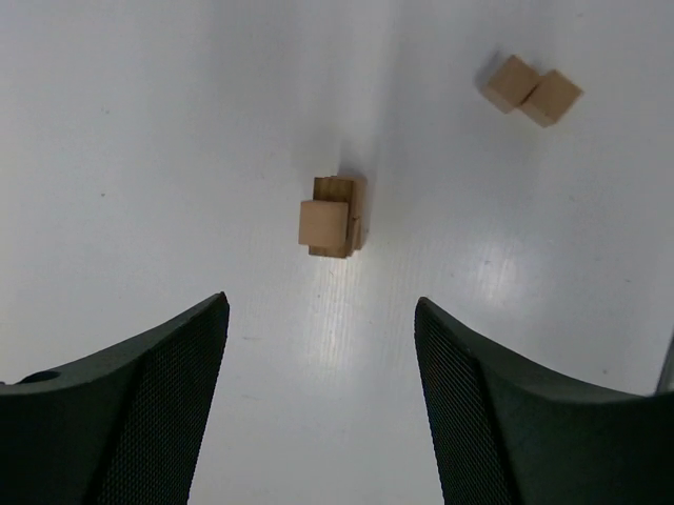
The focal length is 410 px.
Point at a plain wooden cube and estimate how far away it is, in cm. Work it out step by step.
Location: (323, 220)
Endpoints: (300, 224), (348, 224)
Size in the image = 348 - 300 = 48 px
Actual size ≈ 3.3 cm
Depth = focal length × actual size / size in the image = 410 × 3.3 / 48 = 28.2 cm
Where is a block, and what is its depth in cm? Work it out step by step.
Location: (516, 79)
Endpoints: (497, 72), (526, 98)
Size in the image = √((526 - 497)² + (98 - 72)²) = 39 px
Actual size ≈ 3.0 cm
Depth = focal length × actual size / size in the image = 410 × 3.0 / 39 = 31.5 cm
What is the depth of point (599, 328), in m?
0.367
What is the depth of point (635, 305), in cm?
35.9
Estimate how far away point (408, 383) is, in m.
0.404
